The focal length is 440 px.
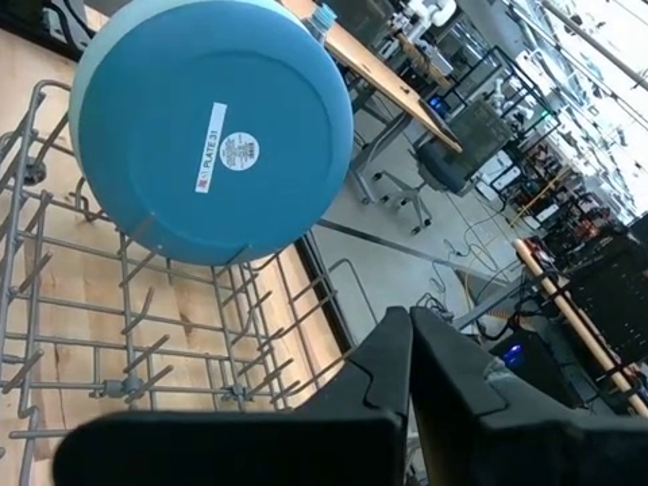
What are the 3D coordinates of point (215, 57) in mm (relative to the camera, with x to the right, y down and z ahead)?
(-83, -143, 347)

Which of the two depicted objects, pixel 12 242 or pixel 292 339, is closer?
pixel 12 242

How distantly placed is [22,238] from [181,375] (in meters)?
0.183

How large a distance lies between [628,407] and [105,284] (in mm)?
2260

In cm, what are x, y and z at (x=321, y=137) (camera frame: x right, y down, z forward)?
(-0.1, -9.8, 41.0)

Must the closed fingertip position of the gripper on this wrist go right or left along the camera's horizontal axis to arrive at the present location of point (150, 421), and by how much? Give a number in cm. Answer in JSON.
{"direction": "left", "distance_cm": 3.4}

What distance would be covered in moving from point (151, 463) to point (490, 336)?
128.76 inches

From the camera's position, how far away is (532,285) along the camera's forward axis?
2377 millimetres

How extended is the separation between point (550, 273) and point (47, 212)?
2.259 m

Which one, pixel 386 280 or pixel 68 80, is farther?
pixel 386 280

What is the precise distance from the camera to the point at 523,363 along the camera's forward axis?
7.650 ft

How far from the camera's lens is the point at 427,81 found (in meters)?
3.453

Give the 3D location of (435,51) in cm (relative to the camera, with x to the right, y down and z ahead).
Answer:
(87.7, -149.6, 336.8)

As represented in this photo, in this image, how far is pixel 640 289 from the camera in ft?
6.223

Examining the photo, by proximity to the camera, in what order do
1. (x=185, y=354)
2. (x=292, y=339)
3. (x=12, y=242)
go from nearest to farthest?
(x=12, y=242), (x=185, y=354), (x=292, y=339)

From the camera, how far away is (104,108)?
13.50 inches

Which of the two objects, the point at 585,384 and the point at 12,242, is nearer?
the point at 12,242

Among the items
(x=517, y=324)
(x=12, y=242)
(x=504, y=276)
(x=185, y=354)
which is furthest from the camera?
(x=504, y=276)

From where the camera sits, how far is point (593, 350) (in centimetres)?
197.1

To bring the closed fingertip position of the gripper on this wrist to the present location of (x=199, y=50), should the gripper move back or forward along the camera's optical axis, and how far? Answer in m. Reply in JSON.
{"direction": "forward", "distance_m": 0.233}

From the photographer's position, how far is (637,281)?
1.907 metres

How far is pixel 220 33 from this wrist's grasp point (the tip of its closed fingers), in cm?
30.8

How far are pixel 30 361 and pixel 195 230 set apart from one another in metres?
0.172

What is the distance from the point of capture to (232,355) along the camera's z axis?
452 millimetres

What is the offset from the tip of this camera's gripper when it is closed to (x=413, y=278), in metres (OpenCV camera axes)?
(0.593, 0.224, 2.822)

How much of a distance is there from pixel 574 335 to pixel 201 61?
2.448 m

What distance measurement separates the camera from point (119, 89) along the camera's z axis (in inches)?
13.37
